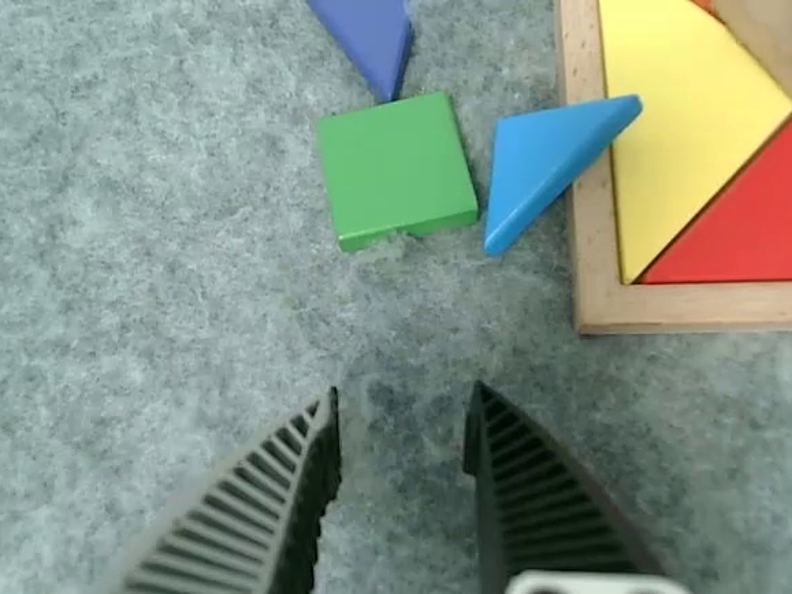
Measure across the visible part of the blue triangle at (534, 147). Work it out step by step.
Physical span ~ 2.4 cm
Opposite edges: (505, 118), (570, 183)
Span in pixels = sqrt((570 - 505)**2 + (183 - 118)**2) = 92 px
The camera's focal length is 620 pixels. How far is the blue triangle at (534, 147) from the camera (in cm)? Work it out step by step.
Distance from the camera = focal length * physical span / span in pixels = 620 * 2.4 / 92 = 16.2 cm
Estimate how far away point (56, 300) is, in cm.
16.6
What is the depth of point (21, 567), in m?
0.152
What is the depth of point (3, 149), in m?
0.175
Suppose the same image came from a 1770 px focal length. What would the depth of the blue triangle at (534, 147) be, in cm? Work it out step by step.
Distance from the camera = focal length * physical span / span in pixels = 1770 * 2.4 / 92 = 46.2 cm
